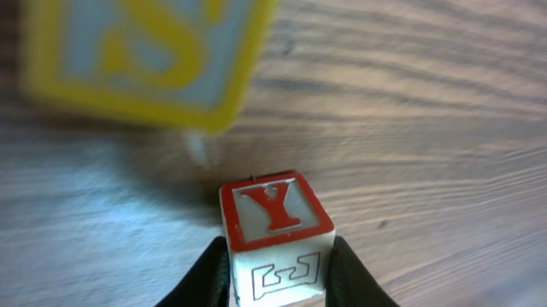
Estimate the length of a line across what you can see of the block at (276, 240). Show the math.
Actual size ≈ 3.1 cm
Edges: (229, 248), (334, 231)
Size in the image = √((334 − 229)² + (248 − 231)²) = 106 px
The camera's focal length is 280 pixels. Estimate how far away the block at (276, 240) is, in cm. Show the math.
Distance from the camera = focal length × actual size / size in the image = 280 × 3.1 / 106 = 8.2 cm
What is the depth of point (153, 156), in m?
0.08
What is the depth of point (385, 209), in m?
0.14
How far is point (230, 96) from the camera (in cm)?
4.8
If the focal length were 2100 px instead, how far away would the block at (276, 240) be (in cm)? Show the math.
Distance from the camera = focal length × actual size / size in the image = 2100 × 3.1 / 106 = 61.4 cm
